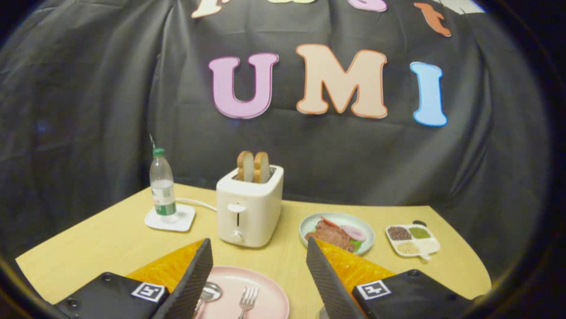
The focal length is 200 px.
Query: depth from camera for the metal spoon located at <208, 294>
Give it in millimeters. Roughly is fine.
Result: ~244 mm
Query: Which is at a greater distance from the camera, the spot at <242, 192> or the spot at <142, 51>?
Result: the spot at <142, 51>
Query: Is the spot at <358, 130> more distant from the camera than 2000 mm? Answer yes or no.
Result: no
